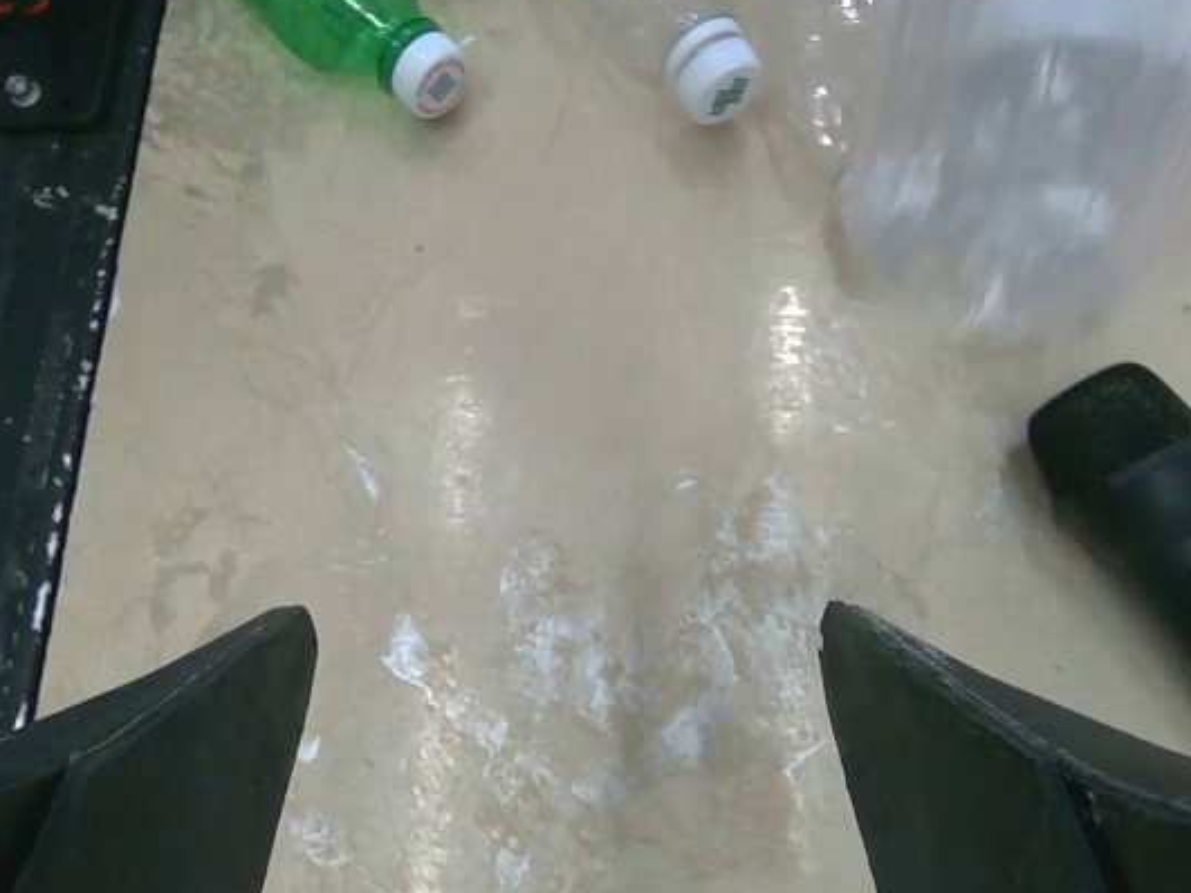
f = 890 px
> Suppose the robot picks up the bottle at column 346, row 19, then the ribbed white cap at column 712, row 68. Which way does its hand move between the picks, left or right?
Right
> Where would the bottle at column 346, row 19 land, top or bottom, once the image is given a quarter-turn counterclockwise?
Bottom
